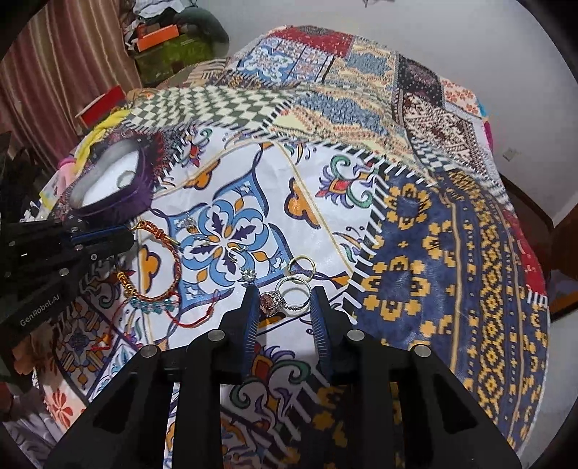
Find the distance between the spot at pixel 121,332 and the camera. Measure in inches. 4.8 in or so.
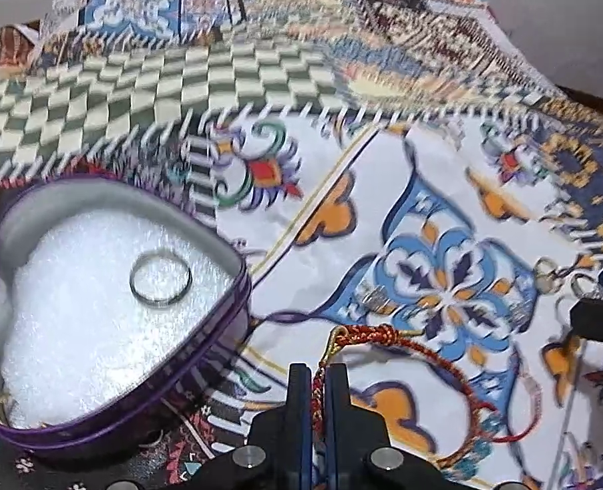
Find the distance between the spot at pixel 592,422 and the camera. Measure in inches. 5.1 in or so.
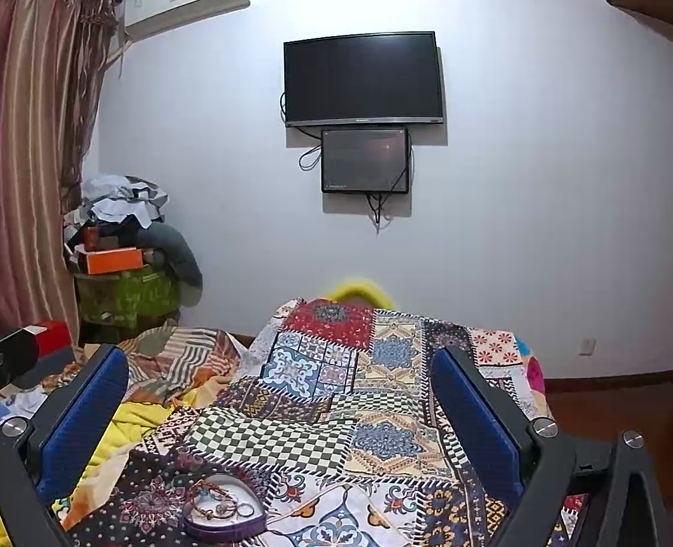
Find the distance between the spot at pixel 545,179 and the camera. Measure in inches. 57.4 in or so.
